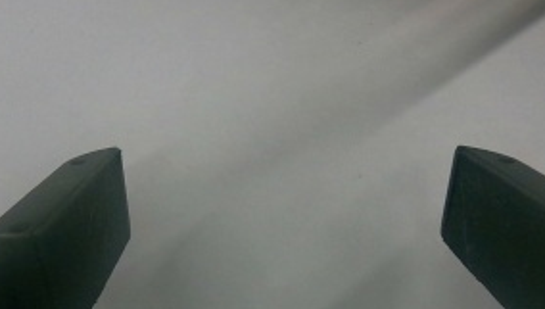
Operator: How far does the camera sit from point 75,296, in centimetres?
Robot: About 7.3cm
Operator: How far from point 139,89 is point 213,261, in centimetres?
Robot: About 6.3cm
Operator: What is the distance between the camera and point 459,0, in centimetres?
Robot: About 16.4cm
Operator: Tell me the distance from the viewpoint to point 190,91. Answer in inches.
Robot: About 5.4in
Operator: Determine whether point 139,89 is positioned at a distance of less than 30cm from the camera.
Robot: Yep
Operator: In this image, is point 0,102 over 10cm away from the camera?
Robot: Yep
